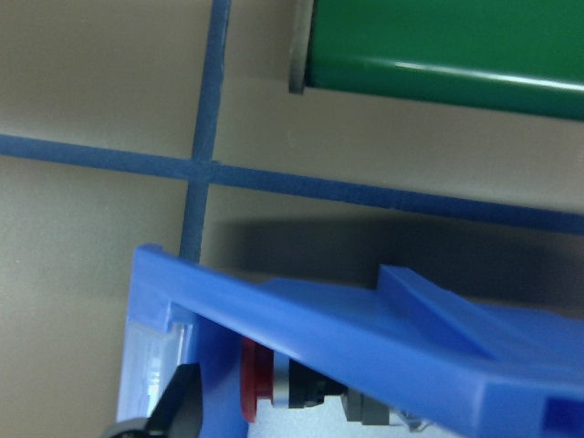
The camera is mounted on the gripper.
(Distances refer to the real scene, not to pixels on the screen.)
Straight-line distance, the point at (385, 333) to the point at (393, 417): 96 millimetres.
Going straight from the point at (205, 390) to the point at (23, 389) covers 120 millimetres.
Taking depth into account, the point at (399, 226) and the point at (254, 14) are 124 millimetres apart.
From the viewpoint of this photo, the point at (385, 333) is 88 millimetres away.
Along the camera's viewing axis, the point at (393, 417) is 166 millimetres out.
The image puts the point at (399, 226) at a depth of 207 millimetres.
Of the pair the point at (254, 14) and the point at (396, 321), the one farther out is the point at (254, 14).
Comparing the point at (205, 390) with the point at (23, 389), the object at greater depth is the point at (23, 389).
